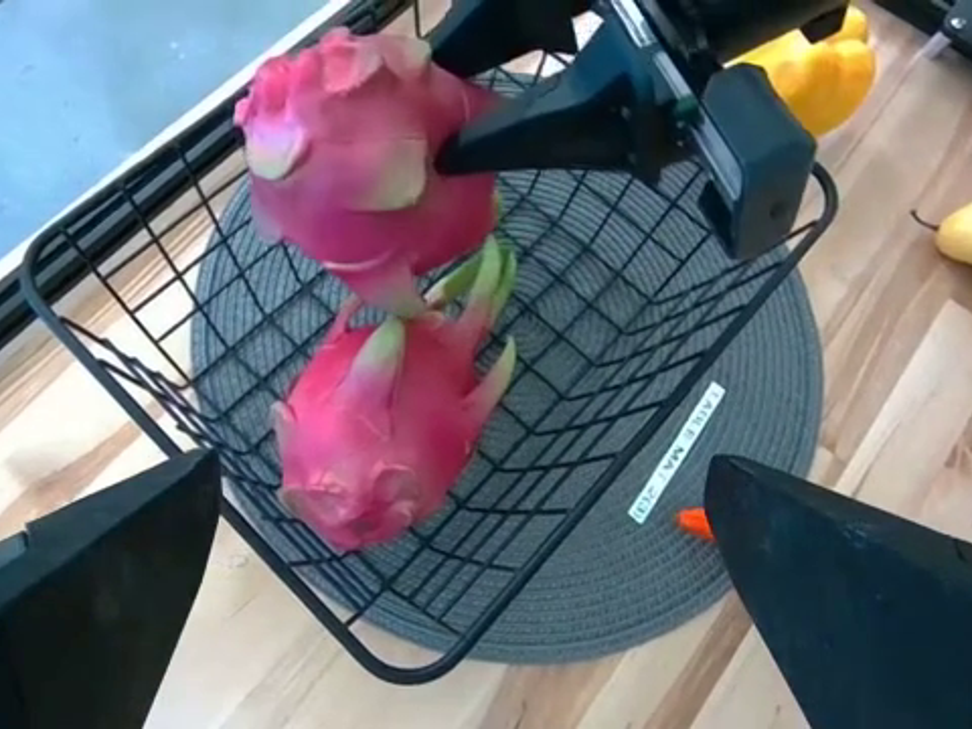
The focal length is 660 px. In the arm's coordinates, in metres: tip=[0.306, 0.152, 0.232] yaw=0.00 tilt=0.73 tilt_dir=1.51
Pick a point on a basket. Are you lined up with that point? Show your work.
Basket: at (578, 306)
Spot straight below the gripper: (412, 586)
Gap right in the image ≈ 0.101 m
Gap up in the image ≈ 0.162 m
Image right, in the arm's axes = (cos(yaw), sin(yaw)) = (cos(0.00), sin(0.00)) = (1.000, 0.000)
Image up, in the arm's axes = (-sin(yaw), cos(yaw)) = (0.000, 1.000)
Move = gap right · image right + gap up · image up = 0.101 · (1.000, 0.000) + 0.162 · (0.000, 1.000) = (0.101, 0.162) m
Target = tip + move = (0.306, 0.152) + (0.101, 0.162) = (0.407, 0.314) m
Distance to move = √(0.101² + 0.162²) = 0.191 m
Lined up (within 0.02 m)? 0.191 ≥ 0.02, so no
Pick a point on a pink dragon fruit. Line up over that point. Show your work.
Pink dragon fruit: at (353, 110)
Spot straight below the gripper: (412, 586)
Gap right in the image ≈ -0.028 m
Gap up in the image ≈ 0.136 m
Image right, in the arm's axes = (cos(yaw), sin(yaw)) = (cos(0.00), sin(0.00)) = (1.000, 0.000)
Image up, in the arm's axes = (-sin(yaw), cos(yaw)) = (0.000, 1.000)
Move = gap right · image right + gap up · image up = -0.028 · (1.000, 0.000) + 0.136 · (0.000, 1.000) = (-0.028, 0.136) m
Target = tip + move = (0.306, 0.152) + (-0.028, 0.136) = (0.278, 0.288) m
Distance to move = √((-0.028)² + 0.136²) = 0.139 m
Lined up before the move (within 0.02 m)? 0.139 ≥ 0.02, so no
